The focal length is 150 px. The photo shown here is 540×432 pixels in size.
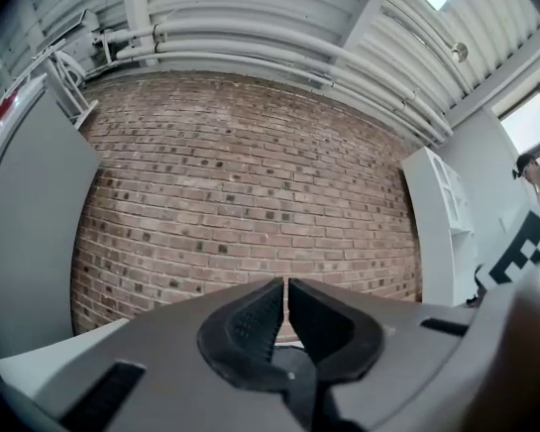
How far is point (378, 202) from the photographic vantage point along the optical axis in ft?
2.858

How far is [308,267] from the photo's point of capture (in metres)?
0.689

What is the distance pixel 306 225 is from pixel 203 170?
594 millimetres

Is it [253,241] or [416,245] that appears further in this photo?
[416,245]

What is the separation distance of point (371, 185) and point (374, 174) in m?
0.121

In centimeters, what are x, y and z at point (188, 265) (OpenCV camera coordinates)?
(-35.2, 21.4, 60.2)

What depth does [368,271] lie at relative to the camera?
734 mm

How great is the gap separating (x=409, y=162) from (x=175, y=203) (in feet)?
5.403

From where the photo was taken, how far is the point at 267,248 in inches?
26.71

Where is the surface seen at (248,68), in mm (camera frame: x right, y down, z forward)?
(-222, -1286, 968)

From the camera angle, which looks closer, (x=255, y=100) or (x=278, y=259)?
(x=278, y=259)

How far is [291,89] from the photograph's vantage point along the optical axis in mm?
1030

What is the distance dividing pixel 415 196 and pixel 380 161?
1.330ft

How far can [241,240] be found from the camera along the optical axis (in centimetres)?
66.8

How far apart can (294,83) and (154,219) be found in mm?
1497

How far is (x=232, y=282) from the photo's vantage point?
0.616 metres

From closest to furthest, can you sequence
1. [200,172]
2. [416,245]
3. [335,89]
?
[200,172]
[416,245]
[335,89]

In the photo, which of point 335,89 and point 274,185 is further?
point 335,89

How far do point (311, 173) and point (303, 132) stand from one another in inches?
13.07

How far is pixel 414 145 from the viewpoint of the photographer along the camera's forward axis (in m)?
1.266

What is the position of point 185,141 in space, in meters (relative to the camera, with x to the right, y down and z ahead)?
(-0.486, -0.415, 0.737)

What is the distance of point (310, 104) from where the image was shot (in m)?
1.012

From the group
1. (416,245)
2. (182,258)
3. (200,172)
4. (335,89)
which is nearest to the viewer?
(182,258)
